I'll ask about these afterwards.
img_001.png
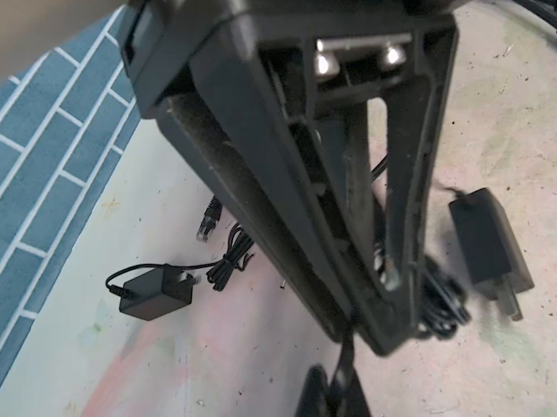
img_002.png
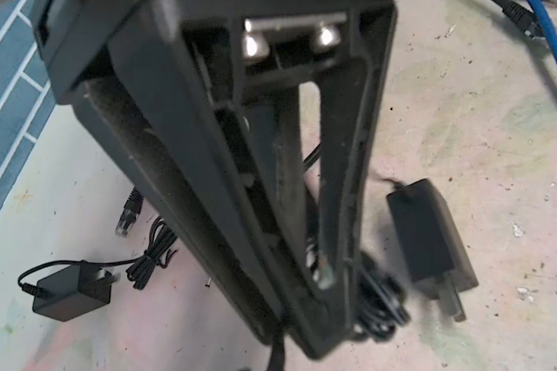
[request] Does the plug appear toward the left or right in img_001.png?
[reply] right
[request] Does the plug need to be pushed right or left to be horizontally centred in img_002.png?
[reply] left
